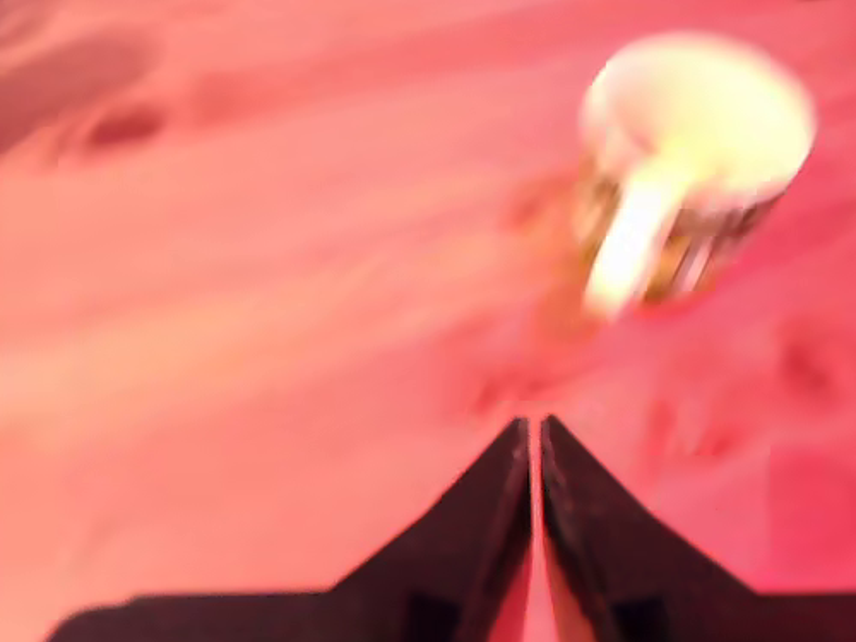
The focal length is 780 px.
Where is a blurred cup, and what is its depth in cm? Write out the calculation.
Location: (694, 144)
Edge pixels: (583, 172), (792, 182)
Size in pixels = sqrt((792 - 583)**2 + (182 - 172)**2) = 209 px
Real size ~ 7.5 cm
Distance = focal length * real size / size in pixels = 780 * 7.5 / 209 = 28.0 cm
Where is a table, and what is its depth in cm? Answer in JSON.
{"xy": [208, 283], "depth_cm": 32.2}
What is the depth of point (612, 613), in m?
0.073
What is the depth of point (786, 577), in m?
0.271
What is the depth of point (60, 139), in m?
0.361
